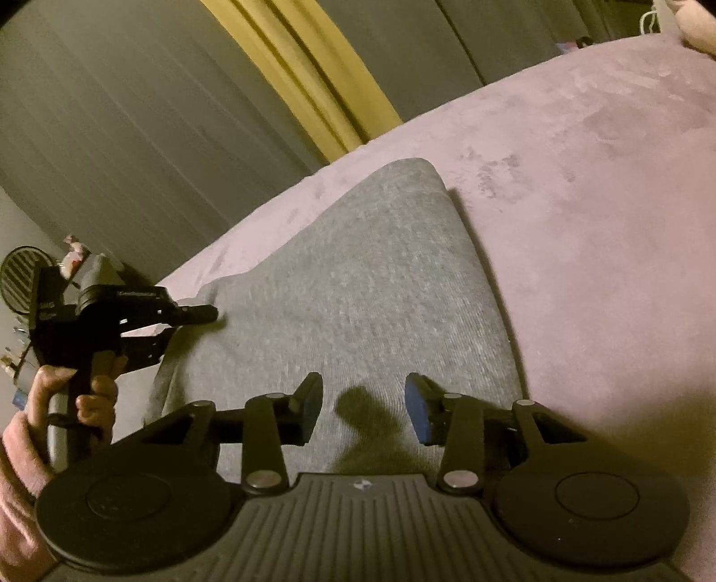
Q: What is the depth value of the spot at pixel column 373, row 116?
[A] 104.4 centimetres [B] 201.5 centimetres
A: [A] 104.4 centimetres
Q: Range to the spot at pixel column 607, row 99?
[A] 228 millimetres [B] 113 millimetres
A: [A] 228 millimetres
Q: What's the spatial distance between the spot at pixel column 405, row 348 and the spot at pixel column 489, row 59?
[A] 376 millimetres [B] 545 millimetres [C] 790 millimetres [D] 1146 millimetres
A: [D] 1146 millimetres
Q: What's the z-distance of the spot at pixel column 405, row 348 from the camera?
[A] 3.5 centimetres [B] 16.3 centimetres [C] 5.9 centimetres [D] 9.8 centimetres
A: [B] 16.3 centimetres
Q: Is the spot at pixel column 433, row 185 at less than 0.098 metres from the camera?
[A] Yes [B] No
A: [B] No
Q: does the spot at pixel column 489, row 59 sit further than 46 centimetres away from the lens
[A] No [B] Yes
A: [B] Yes
